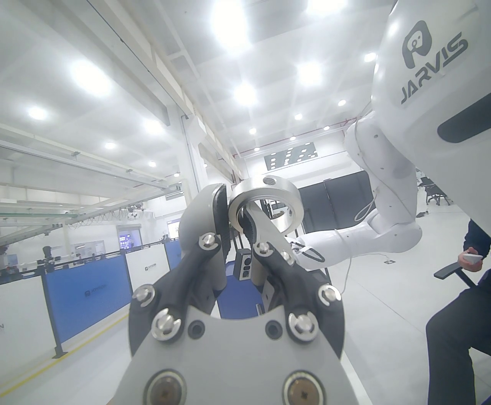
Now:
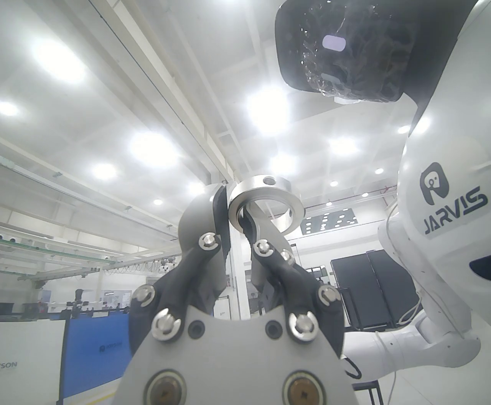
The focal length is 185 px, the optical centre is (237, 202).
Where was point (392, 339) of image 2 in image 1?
[348, 233]
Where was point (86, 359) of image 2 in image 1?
[74, 306]
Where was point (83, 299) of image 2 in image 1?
[53, 255]
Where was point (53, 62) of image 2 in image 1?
out of view
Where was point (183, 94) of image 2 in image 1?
[118, 1]
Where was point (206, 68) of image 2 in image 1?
out of view
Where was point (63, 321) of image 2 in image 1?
[39, 277]
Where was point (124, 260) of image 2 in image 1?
[87, 212]
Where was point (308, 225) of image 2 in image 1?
[273, 161]
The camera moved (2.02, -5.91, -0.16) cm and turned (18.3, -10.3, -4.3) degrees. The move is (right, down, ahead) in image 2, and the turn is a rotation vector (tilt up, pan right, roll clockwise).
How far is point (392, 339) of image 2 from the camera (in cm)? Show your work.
Match in image 1: (348, 233)
Lens distortion: too large to triangulate
Depth ≈ 38.8 cm
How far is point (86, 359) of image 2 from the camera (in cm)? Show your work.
Match in image 1: (74, 306)
Lens distortion: too large to triangulate
Depth ≈ 237.3 cm
